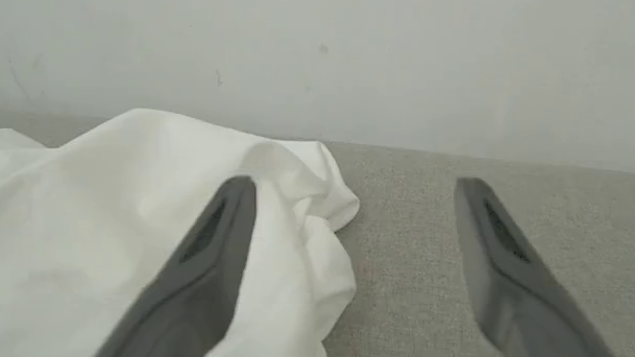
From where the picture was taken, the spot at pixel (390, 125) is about 601 mm away.
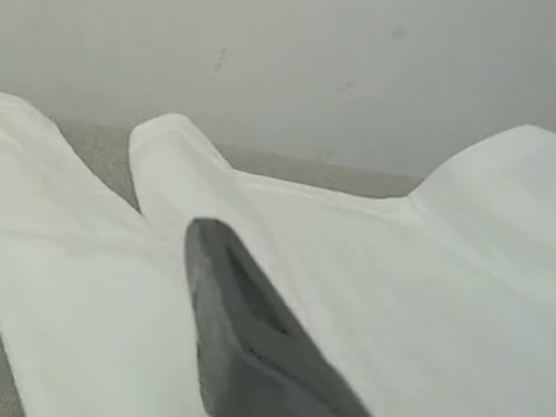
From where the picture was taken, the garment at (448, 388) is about 293 mm away.
